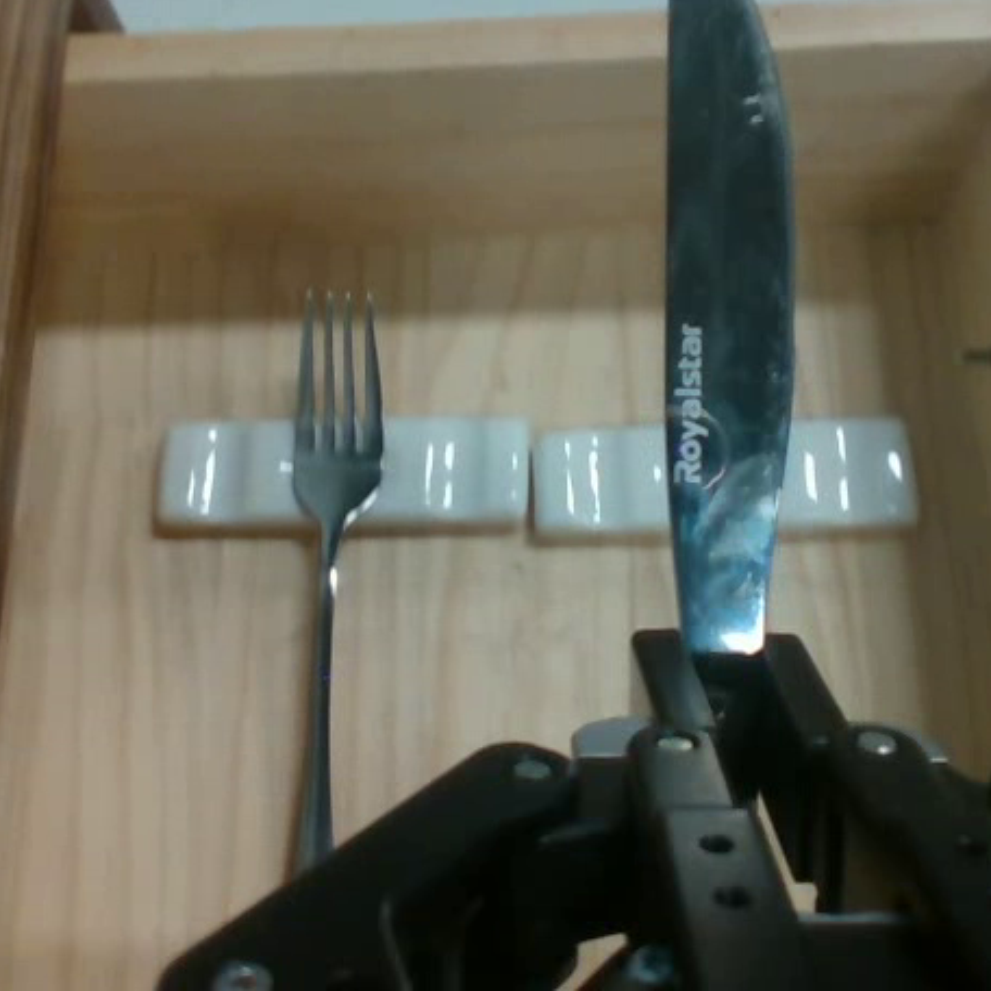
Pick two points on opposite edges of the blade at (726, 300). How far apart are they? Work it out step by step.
True span ≈ 1.6 cm
Endpoints: (666, 300), (792, 300)
Span in the image = 792 − 666 = 126 px
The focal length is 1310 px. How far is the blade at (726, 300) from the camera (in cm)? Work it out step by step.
Depth = focal length × true span ÷ span in the image = 1310 × 1.6 ÷ 126 = 16.6 cm
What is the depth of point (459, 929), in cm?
11.8
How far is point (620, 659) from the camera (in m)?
0.396
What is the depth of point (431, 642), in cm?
40.1
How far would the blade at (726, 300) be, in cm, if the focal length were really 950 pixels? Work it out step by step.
Depth = focal length × true span ÷ span in the image = 950 × 1.6 ÷ 126 = 12.1 cm
